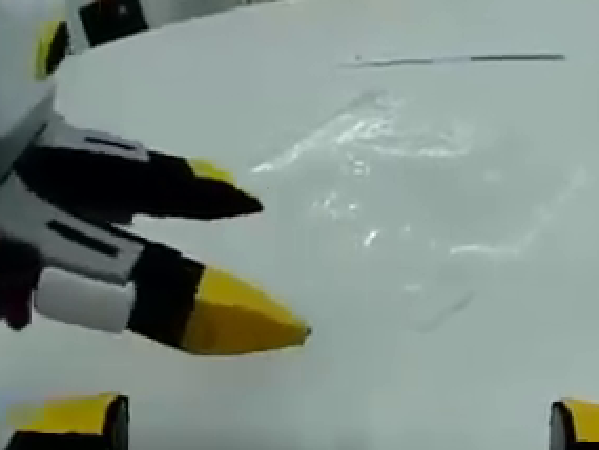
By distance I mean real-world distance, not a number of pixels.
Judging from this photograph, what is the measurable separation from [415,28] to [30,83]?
62.3 centimetres

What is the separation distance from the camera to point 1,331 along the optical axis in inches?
11.33

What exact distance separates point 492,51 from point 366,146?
10.15 inches

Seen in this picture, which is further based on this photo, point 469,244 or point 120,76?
point 120,76

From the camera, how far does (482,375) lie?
186 millimetres

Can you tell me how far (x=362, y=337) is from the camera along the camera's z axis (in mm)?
222

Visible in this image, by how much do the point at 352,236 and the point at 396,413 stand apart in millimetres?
128

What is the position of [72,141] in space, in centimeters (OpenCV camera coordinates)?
(-9.8, -3.3, 16.8)

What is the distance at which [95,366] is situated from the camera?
245 millimetres

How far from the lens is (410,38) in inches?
22.66

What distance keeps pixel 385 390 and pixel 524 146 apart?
0.23 m

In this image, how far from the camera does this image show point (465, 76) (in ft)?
1.43

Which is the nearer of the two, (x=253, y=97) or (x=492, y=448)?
(x=492, y=448)

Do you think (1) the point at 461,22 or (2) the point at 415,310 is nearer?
(2) the point at 415,310

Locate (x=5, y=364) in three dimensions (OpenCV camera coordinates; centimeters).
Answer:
(-21.6, 10.7, 25.8)

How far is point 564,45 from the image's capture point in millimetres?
458

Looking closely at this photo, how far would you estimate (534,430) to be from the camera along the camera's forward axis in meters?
0.16

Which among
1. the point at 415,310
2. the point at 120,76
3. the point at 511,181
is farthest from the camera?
the point at 120,76

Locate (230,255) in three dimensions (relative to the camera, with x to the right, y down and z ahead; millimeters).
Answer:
(-48, 21, 300)

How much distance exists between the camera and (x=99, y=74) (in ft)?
2.97

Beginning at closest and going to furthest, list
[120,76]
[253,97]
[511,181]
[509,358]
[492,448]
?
[492,448] → [509,358] → [511,181] → [253,97] → [120,76]

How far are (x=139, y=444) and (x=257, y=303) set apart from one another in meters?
0.13

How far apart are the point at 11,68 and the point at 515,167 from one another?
0.31m
